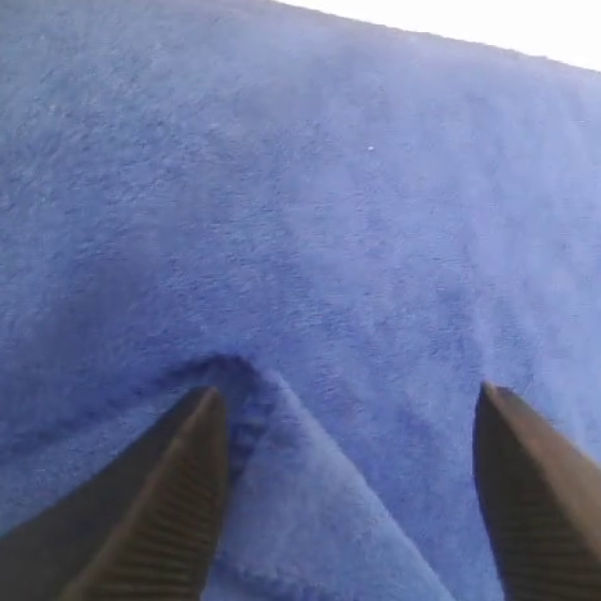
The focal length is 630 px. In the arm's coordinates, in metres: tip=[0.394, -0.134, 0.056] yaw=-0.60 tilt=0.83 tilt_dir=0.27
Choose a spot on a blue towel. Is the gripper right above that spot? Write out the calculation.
Blue towel: at (191, 179)
Spot straight below the gripper: (255, 429)
Error right in the image ~ -0.017 m
Error up in the image ~ 0.061 m
Image right, in the arm's axes = (cos(yaw), sin(yaw)) = (cos(-0.60), sin(-0.60)) = (0.825, -0.565)
Image up, in the arm's axes = (-sin(yaw), cos(yaw)) = (0.565, 0.825)
Move = error right * image right + error up * image up = -0.017 * (0.825, -0.565) + 0.061 * (0.565, 0.825) = (0.020, 0.060) m
Target = tip + move = (0.394, -0.134) + (0.020, 0.060) = (0.414, -0.074) m
Distance to move = sqrt(0.020**2 + 0.060**2) = 0.063 m
Lined up (within 0.02 m)? 0.063 >= 0.02, so no
